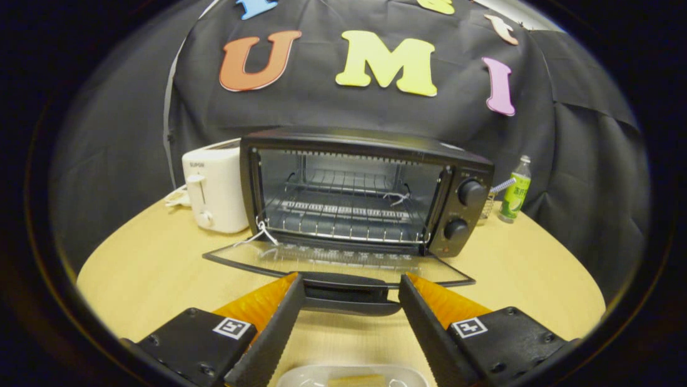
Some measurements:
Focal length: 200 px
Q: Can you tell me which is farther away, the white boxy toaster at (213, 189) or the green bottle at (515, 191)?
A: green bottle
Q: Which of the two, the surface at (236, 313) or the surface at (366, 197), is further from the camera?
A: surface at (366, 197)
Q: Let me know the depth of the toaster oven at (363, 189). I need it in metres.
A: 0.421
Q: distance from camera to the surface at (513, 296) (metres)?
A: 0.186
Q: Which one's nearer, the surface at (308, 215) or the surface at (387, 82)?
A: surface at (308, 215)
